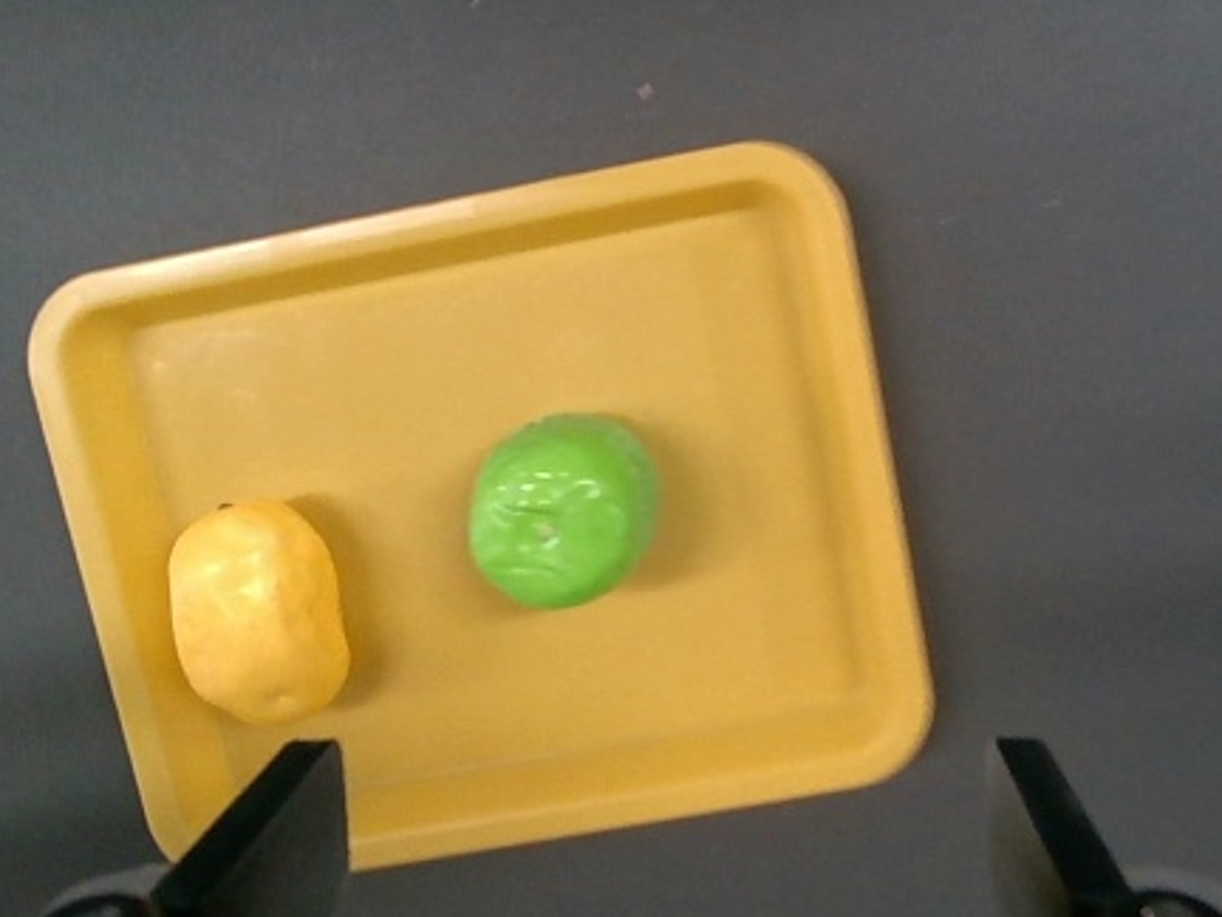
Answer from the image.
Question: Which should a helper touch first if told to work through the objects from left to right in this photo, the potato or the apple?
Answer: the potato

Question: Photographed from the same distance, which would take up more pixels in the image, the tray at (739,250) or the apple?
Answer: the tray

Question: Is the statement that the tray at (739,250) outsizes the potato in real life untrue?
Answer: no

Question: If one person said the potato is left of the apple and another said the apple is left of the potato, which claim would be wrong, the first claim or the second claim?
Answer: the second claim

